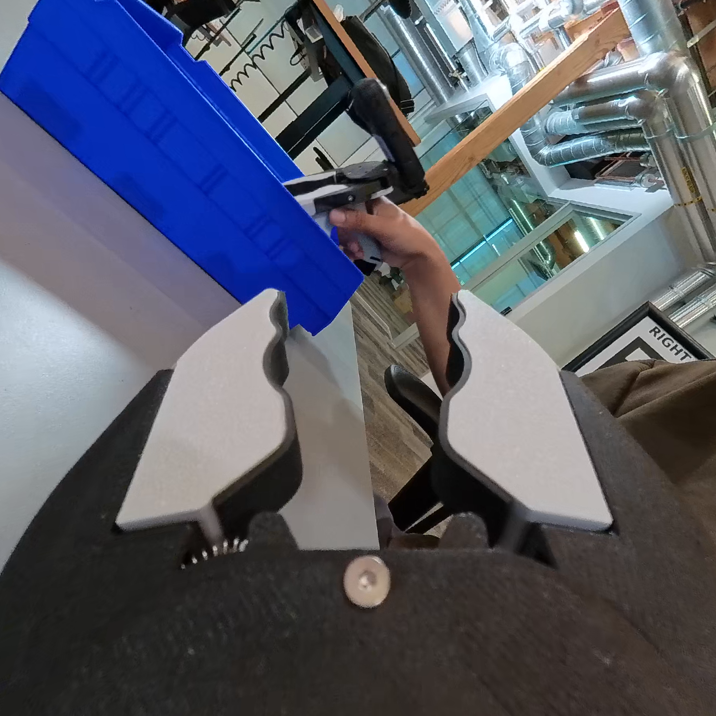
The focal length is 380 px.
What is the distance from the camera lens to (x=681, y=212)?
2457 millimetres

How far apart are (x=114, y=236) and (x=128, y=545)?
259 millimetres

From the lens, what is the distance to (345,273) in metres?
0.324

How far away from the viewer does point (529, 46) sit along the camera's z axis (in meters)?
3.228

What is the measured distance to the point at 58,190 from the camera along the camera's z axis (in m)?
0.241

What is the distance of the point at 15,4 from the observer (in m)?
0.351

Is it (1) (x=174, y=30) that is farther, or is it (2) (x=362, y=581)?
(1) (x=174, y=30)

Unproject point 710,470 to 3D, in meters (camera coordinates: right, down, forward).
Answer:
(0.290, 0.089, 0.314)

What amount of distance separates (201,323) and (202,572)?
246 millimetres

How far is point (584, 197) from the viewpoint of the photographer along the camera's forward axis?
3547mm

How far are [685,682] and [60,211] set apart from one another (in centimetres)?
31.2

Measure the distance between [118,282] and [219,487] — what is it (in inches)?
8.52

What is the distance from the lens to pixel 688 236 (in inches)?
106.49

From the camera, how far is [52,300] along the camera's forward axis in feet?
0.620

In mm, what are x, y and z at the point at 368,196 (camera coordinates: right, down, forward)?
(11, -169, 376)

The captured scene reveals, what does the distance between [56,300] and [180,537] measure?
183 mm

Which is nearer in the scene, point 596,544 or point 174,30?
point 596,544

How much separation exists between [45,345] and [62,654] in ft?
0.533

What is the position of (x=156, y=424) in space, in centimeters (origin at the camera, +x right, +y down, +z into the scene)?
(-4.0, 1.2, 8.0)

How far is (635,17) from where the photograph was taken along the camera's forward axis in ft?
6.339
